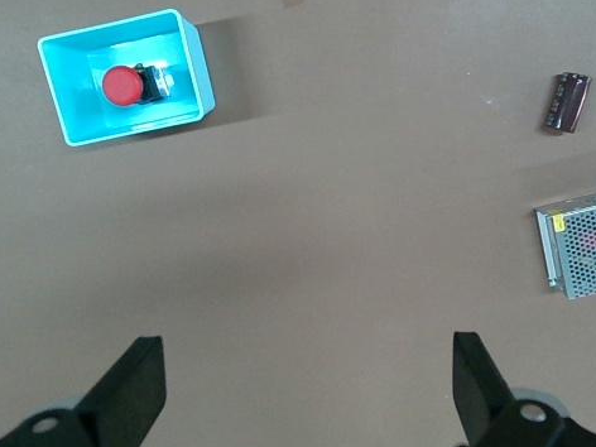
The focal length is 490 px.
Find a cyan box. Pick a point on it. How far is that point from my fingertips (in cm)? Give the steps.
Where the fingertips would meet: pixel (311, 345), depth ≈ 16.4 cm
Cyan box: pixel (195, 76), depth ≈ 47.6 cm
Ahead = object depth − fingertip depth = 47.6 − 16.4 = 31.2 cm
Right of the fingertips ≈ -13.3 cm
Down from the fingertips ≈ -14.4 cm
Total distance = √(ahead² + right² + down²) = √(31.2² + (-13.3)² + (-14.4)²) = 36.8 cm
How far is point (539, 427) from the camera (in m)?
0.099
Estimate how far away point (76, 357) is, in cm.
59.8
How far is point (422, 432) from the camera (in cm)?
60.4
